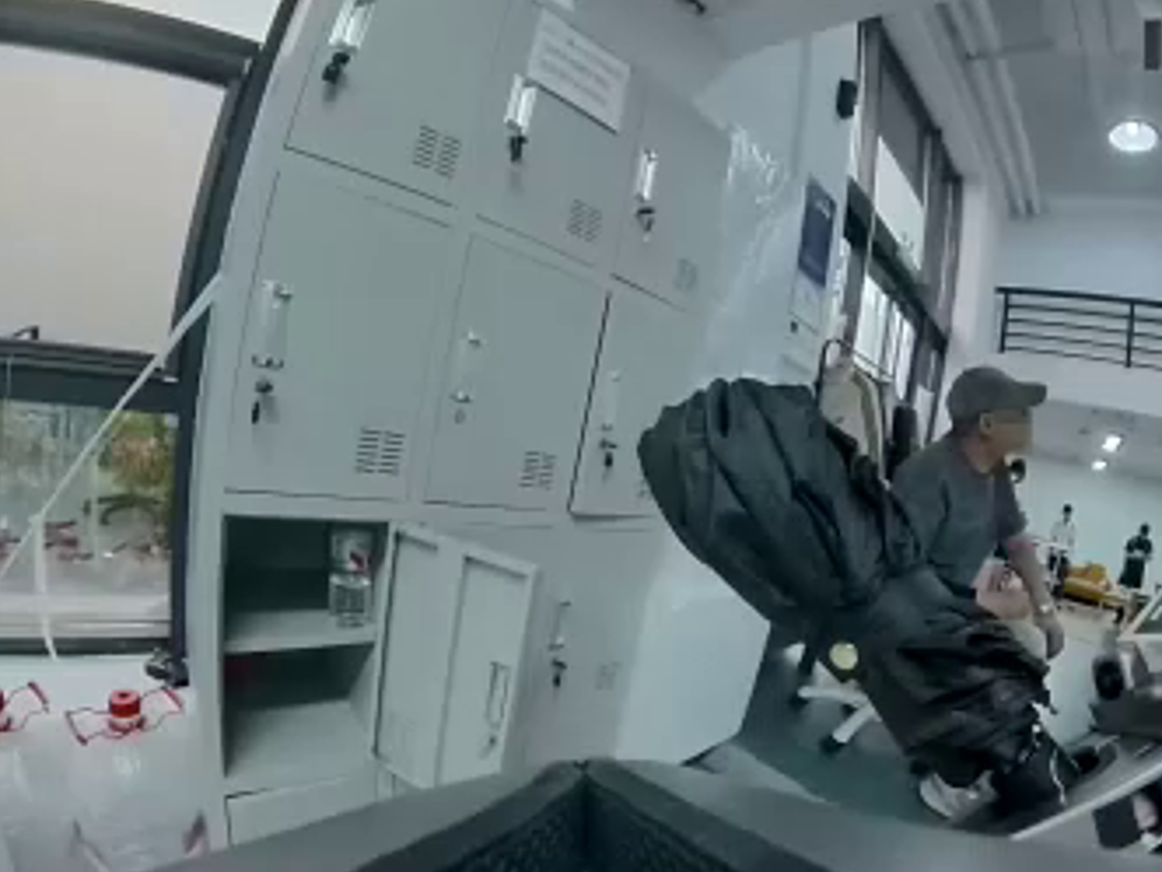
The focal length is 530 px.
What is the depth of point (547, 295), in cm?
88.9
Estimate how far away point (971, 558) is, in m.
1.41
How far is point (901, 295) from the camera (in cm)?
390.1
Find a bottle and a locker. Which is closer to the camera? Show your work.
Bottle: pixel (134, 824), depth: about 76.3 cm
Locker: pixel (526, 327), depth: about 87.9 cm
Comparison: 76.3 < 87.9
Closer: bottle
